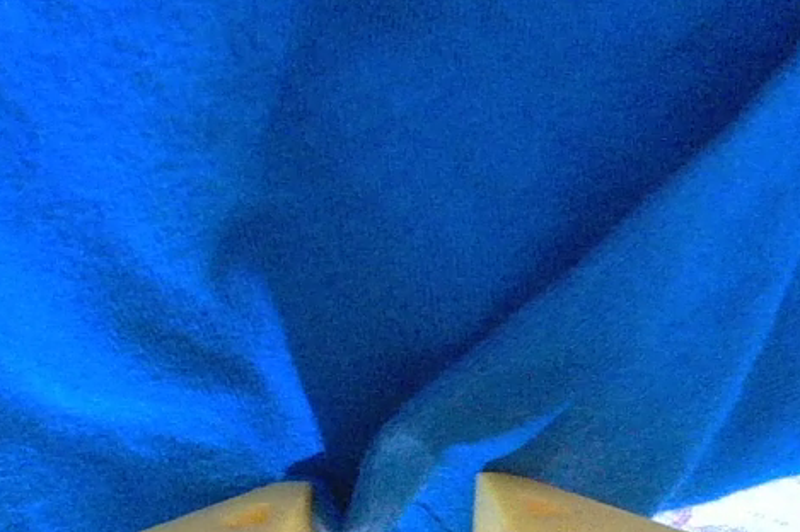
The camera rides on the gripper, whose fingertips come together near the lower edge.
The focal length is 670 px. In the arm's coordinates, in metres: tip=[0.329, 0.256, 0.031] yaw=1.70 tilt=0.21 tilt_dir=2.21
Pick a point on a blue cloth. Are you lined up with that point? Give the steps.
Blue cloth: at (377, 176)
Spot straight below the gripper: (393, 496)
Gap right in the picture: about -0.001 m
Gap up in the picture: about 0.048 m
Picture right, in the arm's axes = (cos(yaw), sin(yaw)) = (cos(1.70), sin(1.70)) = (-0.129, 0.992)
Picture up, in the arm's axes = (-sin(yaw), cos(yaw)) = (-0.992, -0.129)
Move = gap right * picture right + gap up * picture up = -0.001 * (-0.129, 0.992) + 0.048 * (-0.992, -0.129) = (-0.047, -0.007) m
Target = tip + move = (0.329, 0.256) + (-0.047, -0.007) = (0.282, 0.249) m
Length of the move = sqrt((-0.047)^2 + (-0.007)^2) = 0.048 m
Lined up (within 0.02 m)? 0.048 >= 0.02, so no
